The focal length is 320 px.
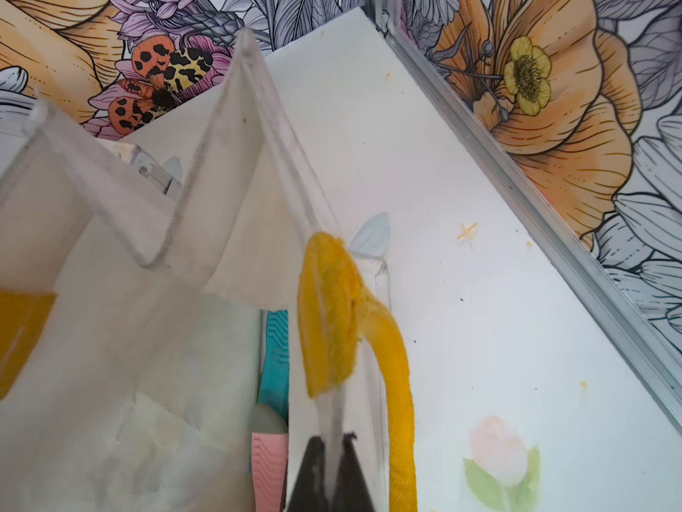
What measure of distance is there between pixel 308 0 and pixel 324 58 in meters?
0.090

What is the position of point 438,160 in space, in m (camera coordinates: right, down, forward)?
(0.104, -0.094, 0.350)

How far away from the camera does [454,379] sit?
28.1 centimetres

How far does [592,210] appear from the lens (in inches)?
12.54

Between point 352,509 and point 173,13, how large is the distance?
484 millimetres

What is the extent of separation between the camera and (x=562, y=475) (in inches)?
9.83

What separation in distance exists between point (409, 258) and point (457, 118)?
0.216 meters

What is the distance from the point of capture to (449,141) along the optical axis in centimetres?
35.5

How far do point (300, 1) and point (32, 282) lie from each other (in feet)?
1.545

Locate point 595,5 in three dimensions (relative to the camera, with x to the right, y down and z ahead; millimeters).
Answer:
(179, -165, 239)

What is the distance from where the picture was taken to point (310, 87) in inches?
16.61

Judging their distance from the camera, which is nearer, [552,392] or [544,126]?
[552,392]

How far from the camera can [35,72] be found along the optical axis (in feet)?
1.132

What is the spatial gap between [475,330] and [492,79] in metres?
0.256

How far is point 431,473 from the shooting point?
26.0cm

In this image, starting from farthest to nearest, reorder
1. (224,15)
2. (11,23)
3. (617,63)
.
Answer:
(224,15) → (11,23) → (617,63)

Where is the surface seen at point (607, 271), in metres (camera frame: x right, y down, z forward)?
(0.270, 0.016, 0.336)

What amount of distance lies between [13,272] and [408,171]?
0.322 meters

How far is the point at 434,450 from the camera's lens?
0.870ft

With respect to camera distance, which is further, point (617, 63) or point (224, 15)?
point (224, 15)

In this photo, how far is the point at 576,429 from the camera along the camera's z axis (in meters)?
0.258

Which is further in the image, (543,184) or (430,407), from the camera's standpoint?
(543,184)

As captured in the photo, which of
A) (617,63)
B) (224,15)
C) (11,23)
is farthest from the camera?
(224,15)
